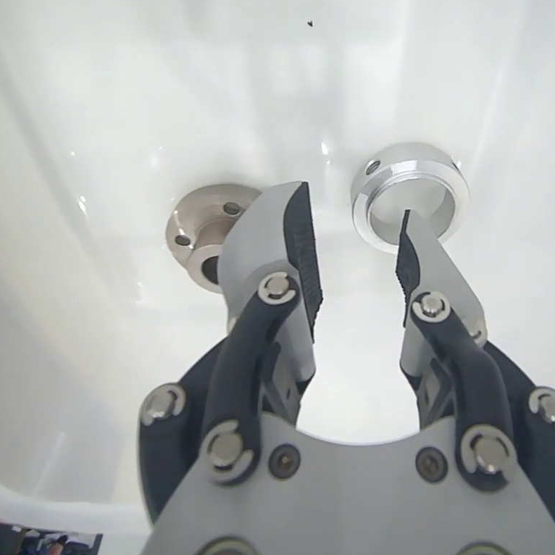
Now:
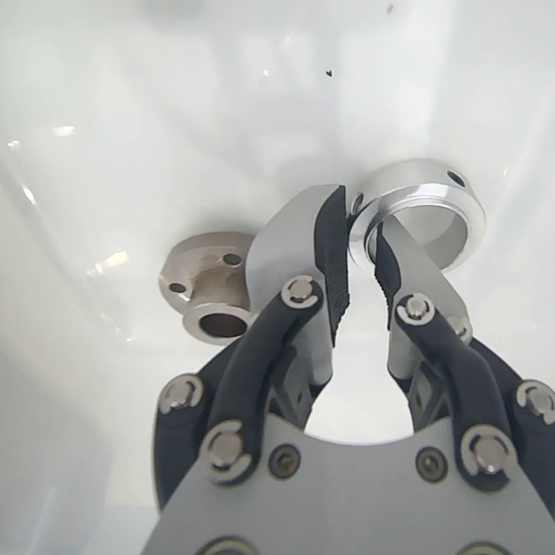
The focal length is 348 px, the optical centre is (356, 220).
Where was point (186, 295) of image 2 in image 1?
[191, 246]
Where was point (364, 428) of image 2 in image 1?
[360, 406]
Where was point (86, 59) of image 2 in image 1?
[112, 25]
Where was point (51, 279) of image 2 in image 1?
[68, 236]
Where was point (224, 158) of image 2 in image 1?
[225, 115]
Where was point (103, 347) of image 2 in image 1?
[113, 310]
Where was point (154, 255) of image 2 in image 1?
[163, 211]
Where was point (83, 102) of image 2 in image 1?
[108, 64]
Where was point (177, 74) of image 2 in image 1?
[187, 39]
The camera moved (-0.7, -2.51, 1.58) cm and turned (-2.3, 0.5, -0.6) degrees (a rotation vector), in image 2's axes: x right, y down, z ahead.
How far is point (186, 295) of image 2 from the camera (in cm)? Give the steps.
Match in image 1: (191, 246)
Lens distortion: small
Without the rotation = (191, 246) rotated by (2.3, -0.5, 0.6) degrees = (187, 230)
Disparity in y = 230 - 295 = -65 px
Pixels from centre = 230 - 220 = 10 px
Depth = (focal length * move down - pixels from centre * move ahead) / disparity = (348 * (-2.51) - 10 * 1.58) / (-65) = (-873.48 - 15.8) / (-65) = -889.28 / (-65) = 13.7 cm
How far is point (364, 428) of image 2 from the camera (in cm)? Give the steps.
Match in image 1: (360, 406)
Lens distortion: small
Without the rotation = (360, 406) rotated by (2.3, -0.5, 0.6) degrees = (355, 388)
Disparity in y = 388 - 428 = -40 px
Pixels from centre = 388 - 220 = 168 px
Depth = (focal length * move down - pixels from centre * move ahead) / disparity = (348 * (-2.51) - 168 * 1.58) / (-40) = (-873.48 - 265.44) / (-40) = -1138.92 / (-40) = 28.5 cm
